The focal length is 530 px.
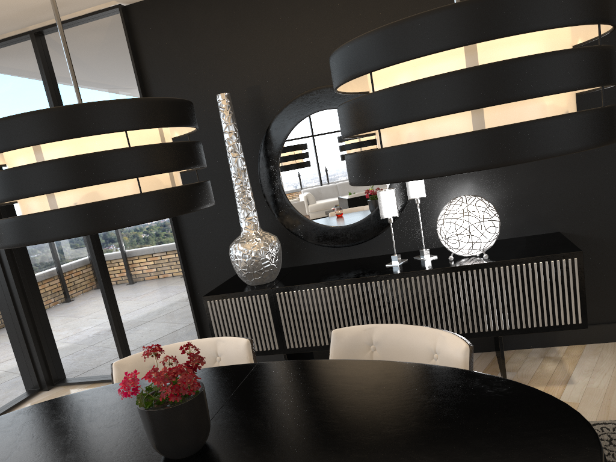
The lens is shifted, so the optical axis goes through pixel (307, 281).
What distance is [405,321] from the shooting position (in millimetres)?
3136

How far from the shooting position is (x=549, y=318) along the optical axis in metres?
2.93

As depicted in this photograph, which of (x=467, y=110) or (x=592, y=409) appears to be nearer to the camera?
(x=467, y=110)

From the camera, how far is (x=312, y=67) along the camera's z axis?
3.46 meters

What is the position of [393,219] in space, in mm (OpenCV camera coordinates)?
(576, -417, 3567)

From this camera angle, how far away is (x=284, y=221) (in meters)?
3.75

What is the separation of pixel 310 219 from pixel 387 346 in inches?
70.8

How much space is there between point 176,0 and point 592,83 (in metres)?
3.39

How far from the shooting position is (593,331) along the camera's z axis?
345 cm

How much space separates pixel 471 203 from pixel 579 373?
1.20 metres

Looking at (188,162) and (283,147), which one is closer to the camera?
(188,162)

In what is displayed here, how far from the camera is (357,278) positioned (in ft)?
10.3

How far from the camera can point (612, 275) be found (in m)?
3.36

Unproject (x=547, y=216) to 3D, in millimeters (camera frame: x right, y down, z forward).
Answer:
(1516, -415, 3357)

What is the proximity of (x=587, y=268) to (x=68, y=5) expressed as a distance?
12.3 feet

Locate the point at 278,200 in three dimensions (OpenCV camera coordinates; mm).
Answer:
(-209, -570, 3722)

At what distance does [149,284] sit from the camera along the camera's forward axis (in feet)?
13.7

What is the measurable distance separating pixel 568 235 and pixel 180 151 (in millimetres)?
2891

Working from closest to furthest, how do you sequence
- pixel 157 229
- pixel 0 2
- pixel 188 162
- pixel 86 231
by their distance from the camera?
pixel 86 231 < pixel 188 162 < pixel 0 2 < pixel 157 229

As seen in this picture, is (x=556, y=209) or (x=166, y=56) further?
(x=166, y=56)

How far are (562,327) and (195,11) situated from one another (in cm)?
305

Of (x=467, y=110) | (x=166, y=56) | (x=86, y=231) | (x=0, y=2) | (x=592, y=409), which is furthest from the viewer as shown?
(x=166, y=56)

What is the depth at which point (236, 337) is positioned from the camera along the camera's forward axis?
7.56 ft
